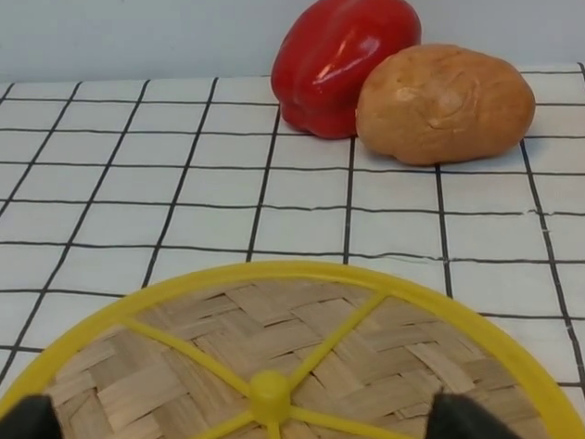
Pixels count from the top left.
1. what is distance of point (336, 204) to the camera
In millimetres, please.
450 millimetres
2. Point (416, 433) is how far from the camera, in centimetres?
27.9 centimetres
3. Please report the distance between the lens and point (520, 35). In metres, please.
0.558 metres
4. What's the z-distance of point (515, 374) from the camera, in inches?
12.4 inches
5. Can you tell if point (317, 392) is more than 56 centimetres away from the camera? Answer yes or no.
No
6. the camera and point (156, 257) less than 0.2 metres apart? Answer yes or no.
No
